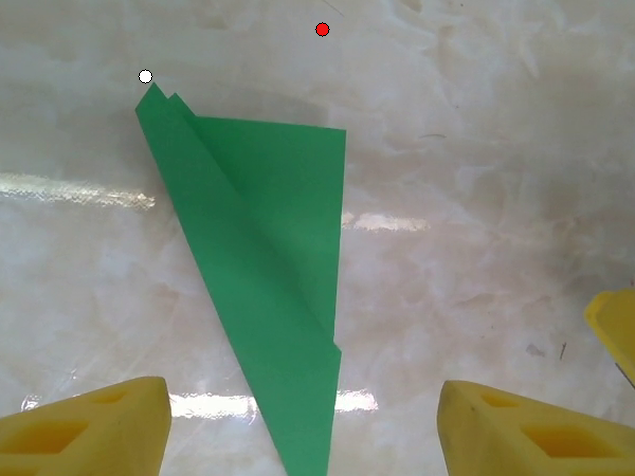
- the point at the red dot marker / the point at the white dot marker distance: 7.3 centimeters
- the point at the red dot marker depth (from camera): 17.2 centimeters
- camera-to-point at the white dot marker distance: 15.4 centimeters
